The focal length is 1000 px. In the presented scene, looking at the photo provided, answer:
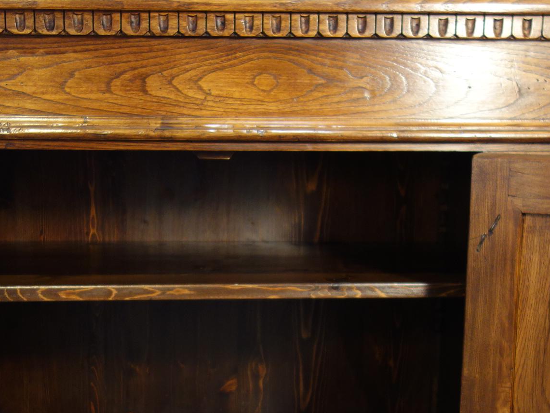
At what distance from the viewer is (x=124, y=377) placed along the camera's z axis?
2248 millimetres

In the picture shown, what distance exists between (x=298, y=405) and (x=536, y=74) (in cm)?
99

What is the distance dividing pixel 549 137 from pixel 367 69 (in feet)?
1.05

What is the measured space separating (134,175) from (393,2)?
0.80 meters

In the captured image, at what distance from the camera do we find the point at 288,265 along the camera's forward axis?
75.7 inches

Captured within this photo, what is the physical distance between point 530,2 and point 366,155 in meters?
0.67

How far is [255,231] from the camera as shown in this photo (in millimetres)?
2232

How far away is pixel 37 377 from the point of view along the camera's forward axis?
2223 millimetres

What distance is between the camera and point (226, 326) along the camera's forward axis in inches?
89.1

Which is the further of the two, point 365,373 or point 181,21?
point 365,373

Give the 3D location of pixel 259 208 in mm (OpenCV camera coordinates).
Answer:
(-36, 6, 2233)

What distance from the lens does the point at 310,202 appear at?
225 centimetres

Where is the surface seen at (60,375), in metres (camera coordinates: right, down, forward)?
(-0.49, 0.38, 2.23)

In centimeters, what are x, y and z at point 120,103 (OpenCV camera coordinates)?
(-25, -16, 161)

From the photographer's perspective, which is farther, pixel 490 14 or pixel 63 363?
pixel 63 363

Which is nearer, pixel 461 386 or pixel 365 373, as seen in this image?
pixel 461 386

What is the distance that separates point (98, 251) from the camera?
81.4 inches

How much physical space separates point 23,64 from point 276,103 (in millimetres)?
408

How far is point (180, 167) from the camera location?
7.24 feet

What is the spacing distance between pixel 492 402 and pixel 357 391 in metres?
0.73

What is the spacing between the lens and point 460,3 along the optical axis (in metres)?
1.63
